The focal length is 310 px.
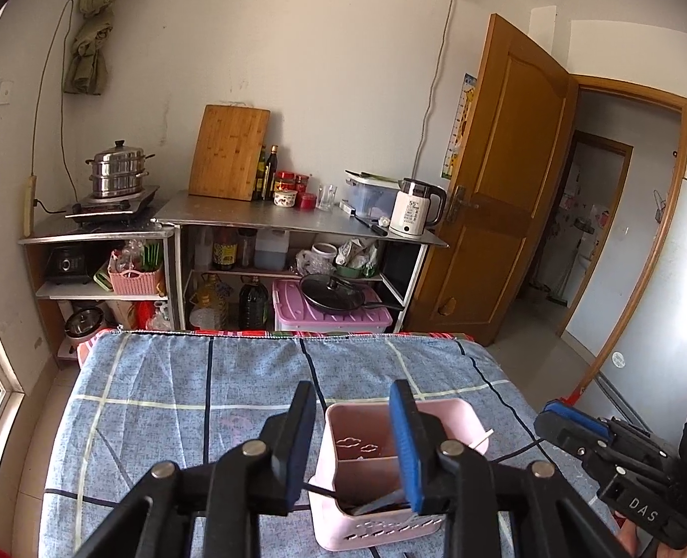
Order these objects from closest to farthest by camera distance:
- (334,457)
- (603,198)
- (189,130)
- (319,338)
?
(334,457) < (319,338) < (189,130) < (603,198)

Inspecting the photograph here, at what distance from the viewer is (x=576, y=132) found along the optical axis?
2.203 meters

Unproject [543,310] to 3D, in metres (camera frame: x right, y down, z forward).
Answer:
(2.280, 0.306, 2.967)

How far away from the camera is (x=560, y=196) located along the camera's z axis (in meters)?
2.761

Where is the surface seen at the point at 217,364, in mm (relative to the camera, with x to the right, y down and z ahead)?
(-196, 129, 435)

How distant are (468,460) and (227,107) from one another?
1511mm

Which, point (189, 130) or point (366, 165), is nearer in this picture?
point (189, 130)

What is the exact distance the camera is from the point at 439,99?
1.456 m

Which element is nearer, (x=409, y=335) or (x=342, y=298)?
(x=409, y=335)

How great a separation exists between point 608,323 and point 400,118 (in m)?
2.441

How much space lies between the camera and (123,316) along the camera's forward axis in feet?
3.952

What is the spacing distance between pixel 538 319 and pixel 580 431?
3.200 meters

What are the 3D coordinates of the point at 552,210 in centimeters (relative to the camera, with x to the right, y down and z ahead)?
(228.1, -82.4, 276.8)

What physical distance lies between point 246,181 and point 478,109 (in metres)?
1.124

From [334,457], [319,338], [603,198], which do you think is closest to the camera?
[334,457]

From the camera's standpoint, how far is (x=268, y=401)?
0.398 metres

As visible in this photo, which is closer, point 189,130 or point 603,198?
point 189,130

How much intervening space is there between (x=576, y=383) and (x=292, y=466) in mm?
2596

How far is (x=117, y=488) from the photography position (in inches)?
8.22

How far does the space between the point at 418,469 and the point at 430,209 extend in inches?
51.56

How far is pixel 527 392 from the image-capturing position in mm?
1610

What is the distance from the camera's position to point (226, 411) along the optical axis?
36.0 cm

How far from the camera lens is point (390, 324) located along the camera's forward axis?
1.415m
